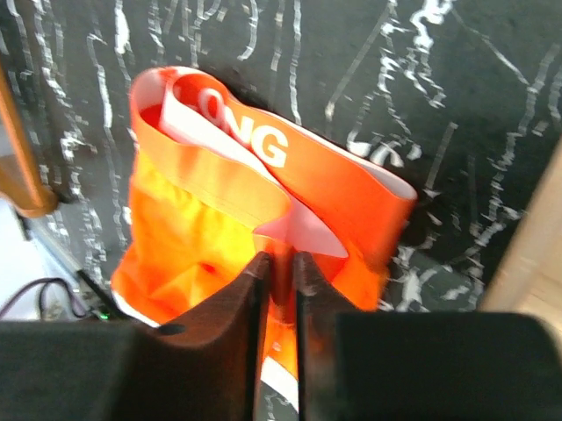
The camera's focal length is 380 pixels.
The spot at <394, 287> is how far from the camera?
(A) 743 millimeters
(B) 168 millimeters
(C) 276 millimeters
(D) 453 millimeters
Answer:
B
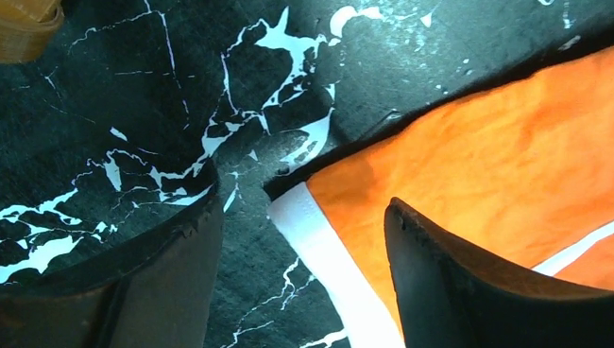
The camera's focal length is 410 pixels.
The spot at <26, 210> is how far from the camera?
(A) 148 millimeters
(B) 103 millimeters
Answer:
A
